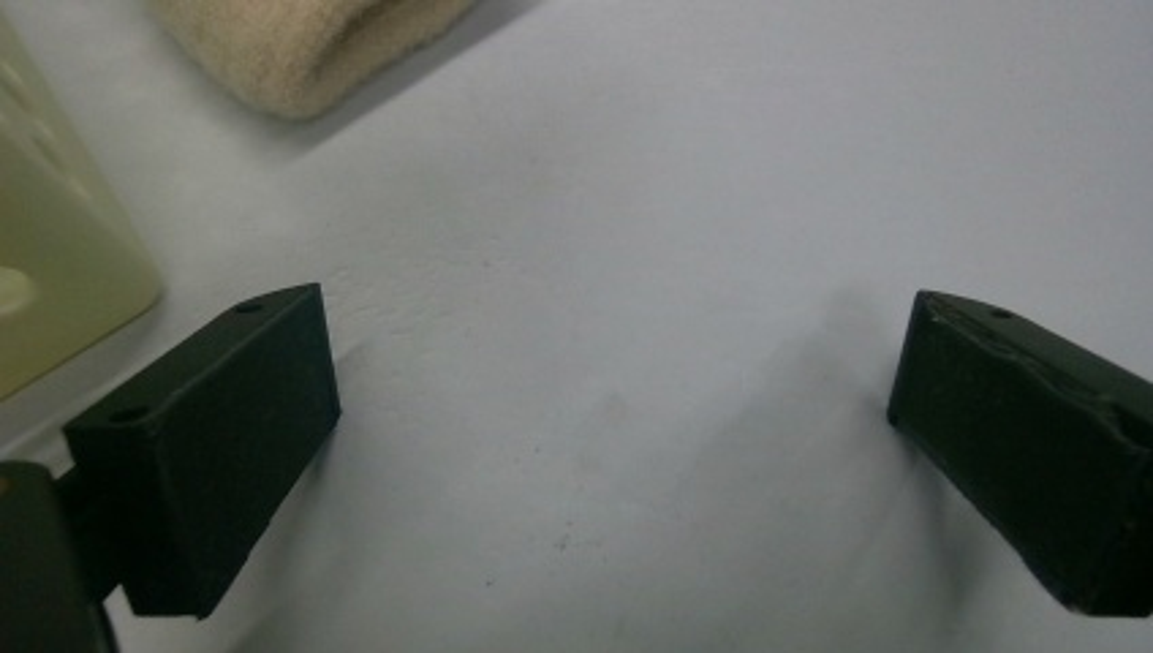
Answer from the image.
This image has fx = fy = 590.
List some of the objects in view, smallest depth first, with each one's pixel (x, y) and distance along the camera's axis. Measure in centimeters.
pale green plastic container: [74, 270]; 8.6 cm
beige cloth: [284, 58]; 10.8 cm

